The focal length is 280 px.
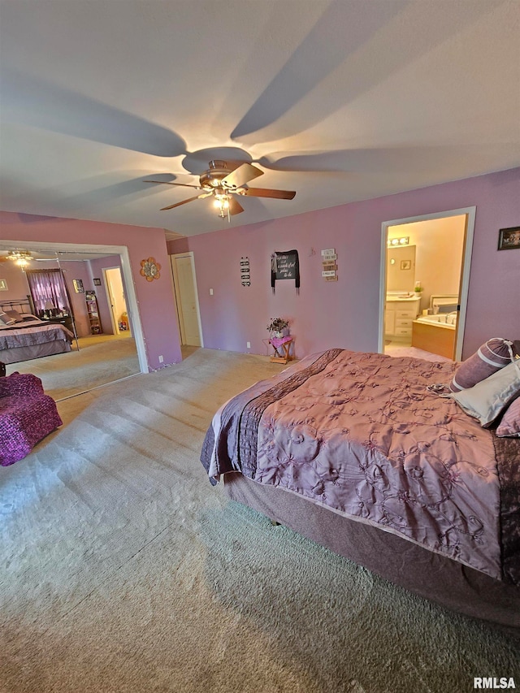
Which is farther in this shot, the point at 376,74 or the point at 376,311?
the point at 376,311

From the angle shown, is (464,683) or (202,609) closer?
(464,683)

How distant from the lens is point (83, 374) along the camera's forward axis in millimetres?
4656

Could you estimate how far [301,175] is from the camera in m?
2.78

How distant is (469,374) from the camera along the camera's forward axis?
1591 millimetres

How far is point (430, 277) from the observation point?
5.59 meters

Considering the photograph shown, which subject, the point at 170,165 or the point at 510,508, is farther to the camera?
the point at 170,165

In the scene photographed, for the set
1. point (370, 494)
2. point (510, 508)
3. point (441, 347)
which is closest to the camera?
point (510, 508)

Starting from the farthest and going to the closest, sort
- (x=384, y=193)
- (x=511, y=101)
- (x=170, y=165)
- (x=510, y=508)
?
(x=384, y=193), (x=170, y=165), (x=511, y=101), (x=510, y=508)

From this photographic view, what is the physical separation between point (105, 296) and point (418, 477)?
5537mm

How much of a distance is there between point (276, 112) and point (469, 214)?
2698 mm

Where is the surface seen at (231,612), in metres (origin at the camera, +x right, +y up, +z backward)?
(-0.13, -1.25, -1.30)

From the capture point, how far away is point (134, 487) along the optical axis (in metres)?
2.13

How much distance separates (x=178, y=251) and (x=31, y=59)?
16.5 feet

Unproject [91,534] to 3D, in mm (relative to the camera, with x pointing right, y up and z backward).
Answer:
(-1063, -1184, -1750)

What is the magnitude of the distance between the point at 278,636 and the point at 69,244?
4.61 meters

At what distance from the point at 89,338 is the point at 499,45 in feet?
18.7

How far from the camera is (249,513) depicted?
6.06 ft

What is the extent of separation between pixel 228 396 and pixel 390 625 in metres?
2.66

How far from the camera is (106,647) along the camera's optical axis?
120 cm

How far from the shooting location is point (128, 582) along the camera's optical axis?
57.5 inches

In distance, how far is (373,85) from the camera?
4.84 feet

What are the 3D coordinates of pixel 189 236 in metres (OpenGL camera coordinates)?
(-1.47, 2.29, -5.80)
